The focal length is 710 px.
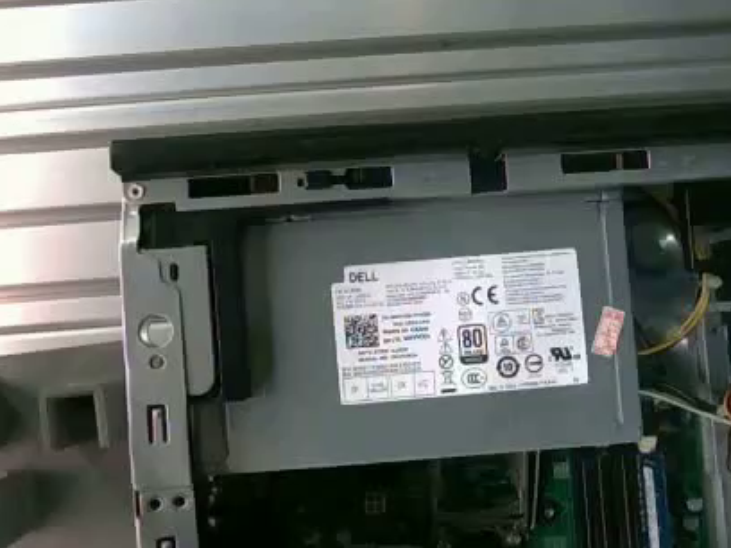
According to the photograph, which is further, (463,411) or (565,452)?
(565,452)

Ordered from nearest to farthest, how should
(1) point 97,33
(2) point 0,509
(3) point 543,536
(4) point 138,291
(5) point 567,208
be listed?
1. (4) point 138,291
2. (5) point 567,208
3. (2) point 0,509
4. (3) point 543,536
5. (1) point 97,33

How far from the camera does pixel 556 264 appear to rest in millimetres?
225

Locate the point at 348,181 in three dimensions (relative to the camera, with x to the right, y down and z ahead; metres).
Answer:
(-0.005, -0.027, 0.213)

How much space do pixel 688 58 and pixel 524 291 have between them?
25.5 centimetres

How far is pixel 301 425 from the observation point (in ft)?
0.71

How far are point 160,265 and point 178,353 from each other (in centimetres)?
2.6

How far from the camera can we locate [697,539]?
357 mm

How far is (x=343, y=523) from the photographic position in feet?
1.13

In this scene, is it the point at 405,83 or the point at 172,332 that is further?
the point at 405,83

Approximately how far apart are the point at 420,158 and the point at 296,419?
0.286ft

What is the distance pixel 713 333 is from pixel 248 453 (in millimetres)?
272

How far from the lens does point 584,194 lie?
0.23 m

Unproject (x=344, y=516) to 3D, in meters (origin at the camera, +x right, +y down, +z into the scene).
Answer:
(-0.010, 0.120, 0.346)

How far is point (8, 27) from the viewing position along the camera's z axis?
38.0 centimetres

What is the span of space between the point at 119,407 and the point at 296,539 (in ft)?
0.36

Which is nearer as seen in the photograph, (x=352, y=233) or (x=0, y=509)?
(x=352, y=233)

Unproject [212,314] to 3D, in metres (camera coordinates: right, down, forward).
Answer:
(-0.045, 0.012, 0.207)

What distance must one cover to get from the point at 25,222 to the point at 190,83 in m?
0.12

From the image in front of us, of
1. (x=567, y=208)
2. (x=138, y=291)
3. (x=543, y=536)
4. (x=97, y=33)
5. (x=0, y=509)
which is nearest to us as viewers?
(x=138, y=291)

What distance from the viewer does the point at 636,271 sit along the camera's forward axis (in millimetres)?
382

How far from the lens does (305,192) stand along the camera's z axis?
212 millimetres

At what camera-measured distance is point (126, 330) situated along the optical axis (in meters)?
0.20
